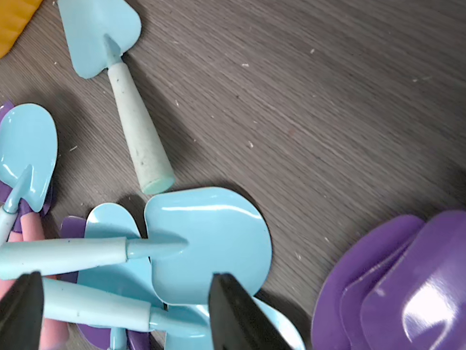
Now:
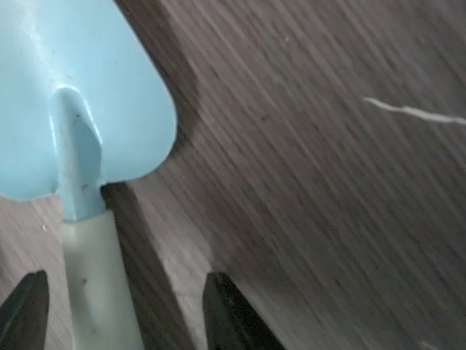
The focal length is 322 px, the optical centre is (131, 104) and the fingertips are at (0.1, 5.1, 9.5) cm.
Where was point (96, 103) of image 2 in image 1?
[115, 32]
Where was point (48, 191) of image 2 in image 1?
[101, 69]
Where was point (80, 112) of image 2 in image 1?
[110, 38]
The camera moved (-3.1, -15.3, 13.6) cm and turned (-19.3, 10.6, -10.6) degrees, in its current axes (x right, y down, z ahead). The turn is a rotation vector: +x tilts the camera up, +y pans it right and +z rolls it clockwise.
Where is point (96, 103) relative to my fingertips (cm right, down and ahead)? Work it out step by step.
In image 1: (115, 32)
Lens distortion: small
Corrected for the turn = (115, 32) rotated by (19.3, -10.6, 10.6) degrees = (74, -108)
Disparity in y = -108 - 103 = -211 px
Pixels from centre = -108 - 104 = -212 px
Depth = (focal length * move down - pixels from centre * move ahead) / disparity = (322 * (-15.3) - (-212) * 13.6) / (-211) = (-4926.6 - (-2883.2)) / (-211) = -2043.4 / (-211) = 9.7 cm
Right of the camera = (x - centre x) * depth / focal length = (96 - 131) * 9.7 / 322 = -1.1 cm
Down from the camera = (y - centre y) * depth / focal length = (103 - 104) * 9.7 / 322 = 0.0 cm
From the fingertips = (right, down, depth) - fingertips = (-1.1, 0.0, 9.7) - (0.1, 5.1, 9.5) = (-1.2, -5.1, 0.2) cm
Is that point where the fingertips would close? no
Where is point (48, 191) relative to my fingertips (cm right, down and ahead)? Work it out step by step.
In image 1: (101, 69)
Lens distortion: small
Corrected for the turn = (101, 69) rotated by (19.3, -10.6, 10.6) degrees = (51, -65)
Disparity in y = -65 - 191 = -256 px
Pixels from centre = -65 - 104 = -169 px
Depth = (focal length * move down - pixels from centre * move ahead) / disparity = (322 * (-15.3) - (-169) * 13.6) / (-256) = (-4926.6 - (-2298.4)) / (-256) = -2628.2 / (-256) = 10.3 cm
Right of the camera ~ -2.6 cm
Down from the camera ~ 2.6 cm
From the fingertips = (right, down, depth) - fingertips = (-2.6, 2.6, 10.3) - (0.1, 5.1, 9.5) = (-2.7, -2.5, 0.8) cm
Is that point where the fingertips would close? no
